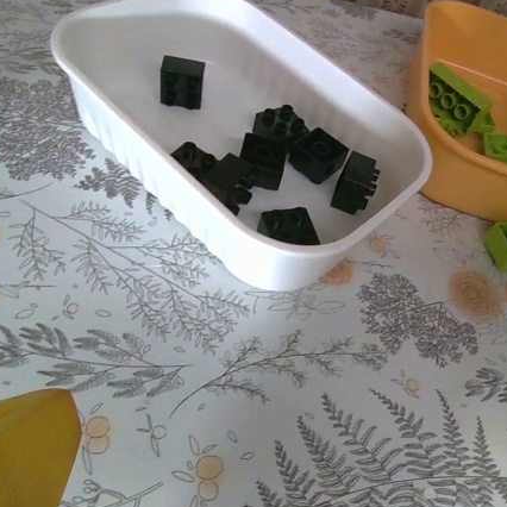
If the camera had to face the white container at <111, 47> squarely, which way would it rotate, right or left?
left

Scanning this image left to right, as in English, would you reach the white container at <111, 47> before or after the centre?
before

